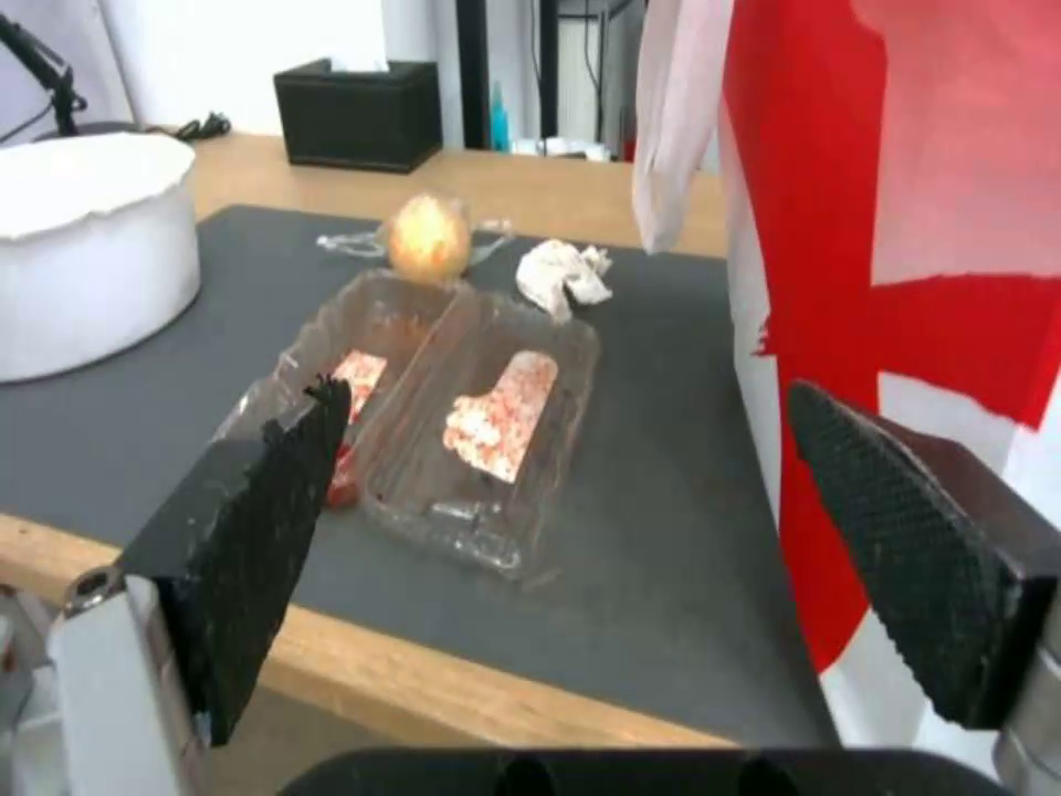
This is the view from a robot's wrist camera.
camera range to the takeout bag: 0.158 meters
true length of the black tissue box: 0.228 meters
more distant of the black tissue box / the white tissue at pixel (x=554, y=263): the black tissue box
